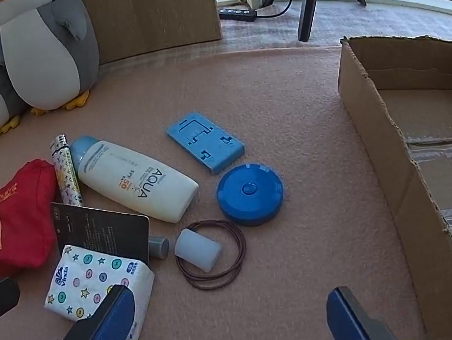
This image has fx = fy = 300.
Q: To reach the star-patterned tissue pack at [84, 275], which vertical direction in the picture must the blue round lid at [250, 193] travel?
A. down
B. up
A: A. down
Q: Can you tell me if the red pouch at [16, 235] is right or left of the star-patterned tissue pack at [84, 275] in this shot?
A. left
B. right
A: A. left
Q: Pick the red pouch at [16, 235] as your reference: is the blue round lid at [250, 193] to the left or to the right in the frame?
A. left
B. right
A: B. right
Q: If the fingers spread to 30 mm, is the blue round lid at [250, 193] too wide for them?
A. No
B. Yes
A: B. Yes
